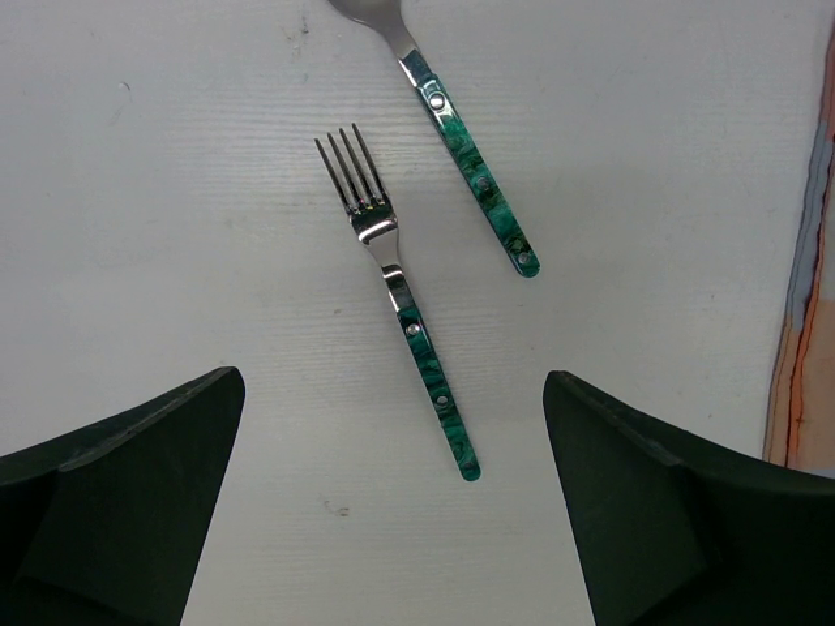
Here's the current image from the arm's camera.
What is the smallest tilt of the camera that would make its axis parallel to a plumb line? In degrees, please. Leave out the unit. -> 14
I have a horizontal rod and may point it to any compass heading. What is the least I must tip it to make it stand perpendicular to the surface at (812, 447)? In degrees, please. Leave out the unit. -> 90
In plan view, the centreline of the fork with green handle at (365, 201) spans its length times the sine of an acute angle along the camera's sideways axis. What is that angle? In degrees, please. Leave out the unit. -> 20
